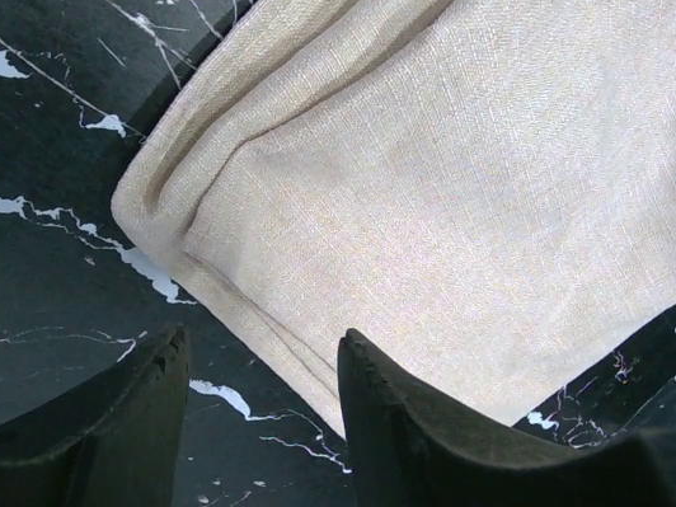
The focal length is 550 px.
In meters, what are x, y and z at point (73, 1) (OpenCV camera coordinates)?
(-0.072, -0.069, 0.142)

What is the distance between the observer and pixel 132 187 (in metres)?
0.160

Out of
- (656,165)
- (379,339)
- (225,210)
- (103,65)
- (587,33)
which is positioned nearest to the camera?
(103,65)

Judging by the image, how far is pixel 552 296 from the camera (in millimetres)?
283

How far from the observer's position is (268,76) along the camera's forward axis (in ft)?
0.551

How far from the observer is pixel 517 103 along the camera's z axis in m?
0.212

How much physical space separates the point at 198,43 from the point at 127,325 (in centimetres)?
10.1

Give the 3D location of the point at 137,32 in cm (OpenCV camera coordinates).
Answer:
(-5.8, -6.4, 15.3)

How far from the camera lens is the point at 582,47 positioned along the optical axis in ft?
0.708

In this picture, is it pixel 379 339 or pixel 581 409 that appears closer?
pixel 379 339

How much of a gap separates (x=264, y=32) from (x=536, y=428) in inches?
11.42

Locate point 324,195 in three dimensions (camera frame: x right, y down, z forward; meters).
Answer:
(-0.005, -0.021, 0.196)

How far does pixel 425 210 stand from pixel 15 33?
152mm

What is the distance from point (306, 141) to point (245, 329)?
0.264ft

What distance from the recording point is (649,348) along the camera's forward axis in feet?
1.186

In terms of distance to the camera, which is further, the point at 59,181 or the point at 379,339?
the point at 379,339

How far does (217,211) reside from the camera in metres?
0.174

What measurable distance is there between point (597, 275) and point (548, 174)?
0.075 meters

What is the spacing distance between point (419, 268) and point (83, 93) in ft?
0.482

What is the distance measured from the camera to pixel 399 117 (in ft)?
0.616

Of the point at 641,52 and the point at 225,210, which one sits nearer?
the point at 225,210

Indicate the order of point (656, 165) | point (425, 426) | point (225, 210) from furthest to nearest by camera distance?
point (656, 165) → point (225, 210) → point (425, 426)

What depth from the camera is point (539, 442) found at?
80 mm
